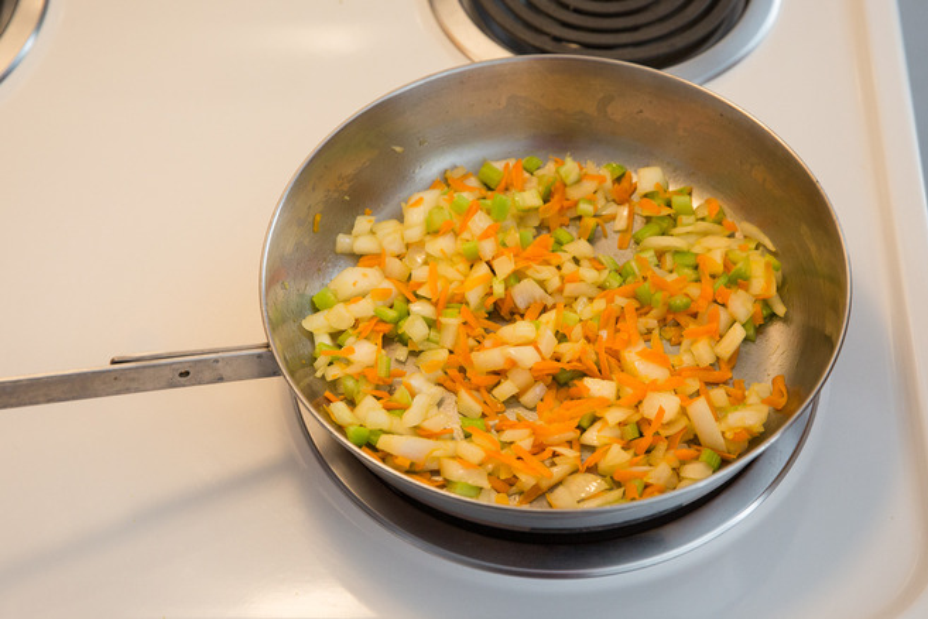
Give me the depth of the burner drip pan located at x=548, y=546. Tell me briefly. -> Roughly 644 mm.
Give me the depth of the point at x=437, y=441. Tell me briefly. -> Roughly 671 mm.
Give me the depth of the point at x=263, y=175. Tell me briefly. -> Roughly 754 mm.
Give me the depth of the point at x=626, y=88. Tell me briefly. -> Roughly 764 mm.
Give me the depth of the point at x=115, y=475. Tell me briefly. -> Roughly 653 mm.
